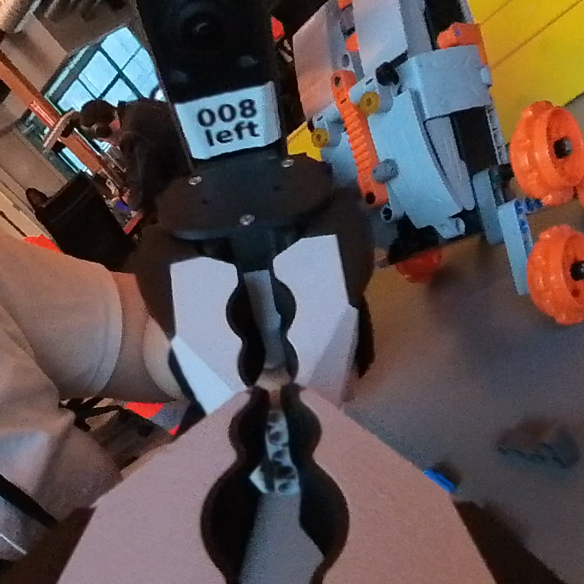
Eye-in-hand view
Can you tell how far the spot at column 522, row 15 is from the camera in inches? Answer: 16.3 inches
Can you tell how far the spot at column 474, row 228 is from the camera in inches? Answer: 11.3 inches
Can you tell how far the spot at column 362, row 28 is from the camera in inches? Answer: 10.8 inches
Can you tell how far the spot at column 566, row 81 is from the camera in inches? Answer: 17.0 inches
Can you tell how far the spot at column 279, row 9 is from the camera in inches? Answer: 83.0 inches
